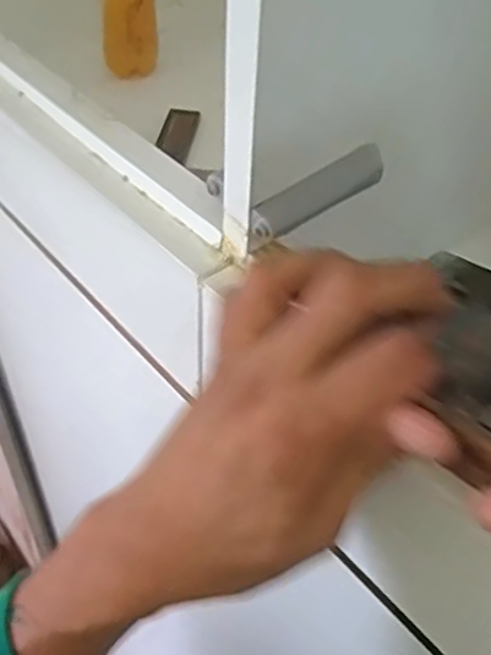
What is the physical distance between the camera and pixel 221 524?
25.9 cm

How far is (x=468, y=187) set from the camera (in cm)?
47.4

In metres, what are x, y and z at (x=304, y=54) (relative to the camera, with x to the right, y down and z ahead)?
(0.023, -0.110, 0.298)

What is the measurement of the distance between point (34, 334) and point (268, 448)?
2.280 ft

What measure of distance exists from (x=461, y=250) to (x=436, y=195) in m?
0.058

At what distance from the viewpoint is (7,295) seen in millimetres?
835

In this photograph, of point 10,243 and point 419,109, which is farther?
point 10,243

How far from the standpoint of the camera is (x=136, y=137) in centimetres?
40.5

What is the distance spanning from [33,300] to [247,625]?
845 mm

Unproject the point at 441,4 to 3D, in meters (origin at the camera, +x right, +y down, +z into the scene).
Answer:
(0.089, -0.149, 0.348)

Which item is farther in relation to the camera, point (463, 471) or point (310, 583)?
point (310, 583)

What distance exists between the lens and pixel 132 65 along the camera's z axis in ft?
2.103

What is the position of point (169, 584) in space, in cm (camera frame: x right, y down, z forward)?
(-3.0, 10.0, 27.1)

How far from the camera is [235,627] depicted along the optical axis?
4.507ft

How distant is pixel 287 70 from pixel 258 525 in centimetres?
17.9

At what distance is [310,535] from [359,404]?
0.052 meters

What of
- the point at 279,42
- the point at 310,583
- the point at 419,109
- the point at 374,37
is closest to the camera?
the point at 279,42

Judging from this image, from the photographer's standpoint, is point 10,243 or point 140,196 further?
point 10,243

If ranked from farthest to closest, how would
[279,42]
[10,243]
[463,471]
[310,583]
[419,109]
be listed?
[310,583] > [10,243] > [419,109] > [279,42] > [463,471]

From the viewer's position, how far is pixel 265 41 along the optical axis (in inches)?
10.86

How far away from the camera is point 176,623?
1394 mm

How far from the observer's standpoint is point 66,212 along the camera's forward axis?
31.48 inches

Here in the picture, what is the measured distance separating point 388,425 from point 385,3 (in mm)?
185
